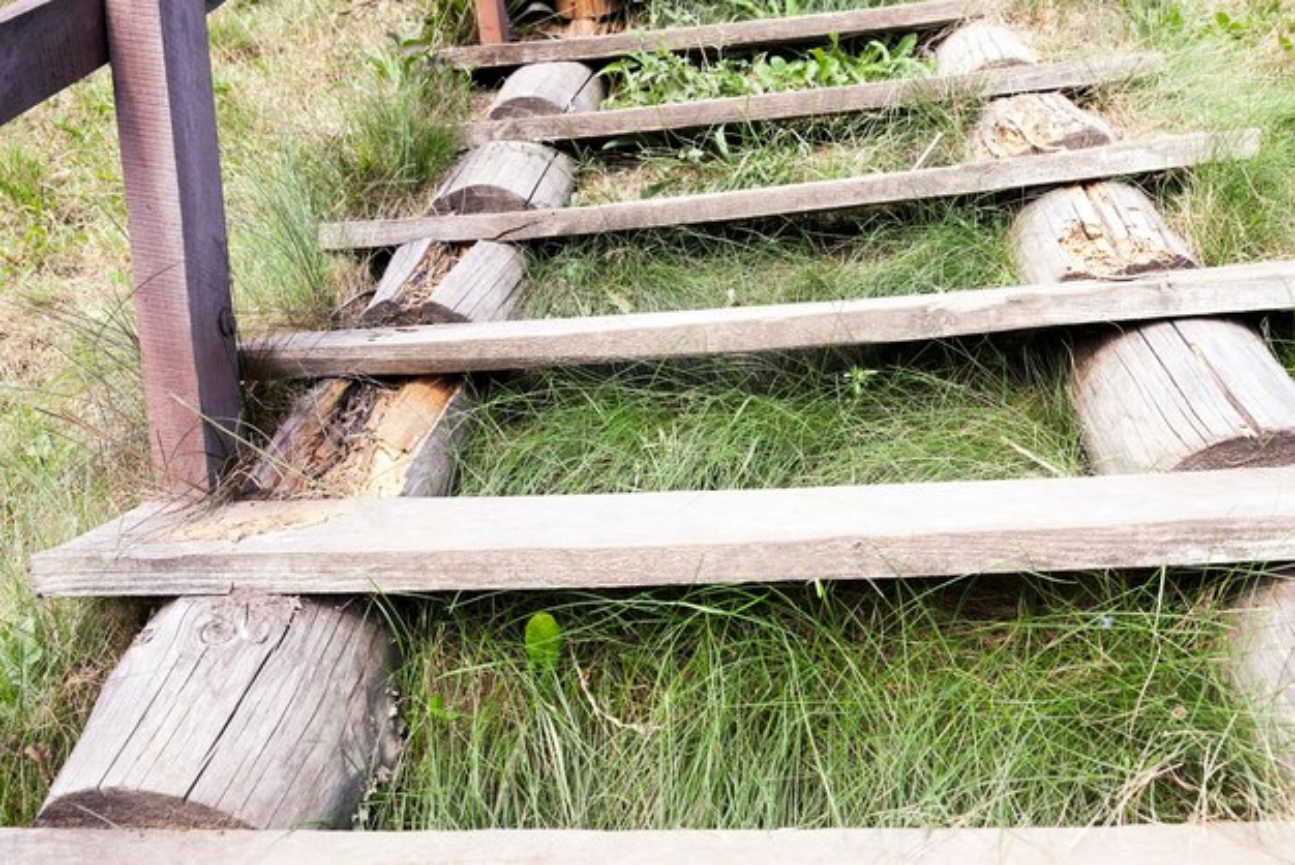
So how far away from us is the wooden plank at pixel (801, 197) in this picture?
~1.92 m
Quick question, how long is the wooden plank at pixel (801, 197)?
~1.18 m
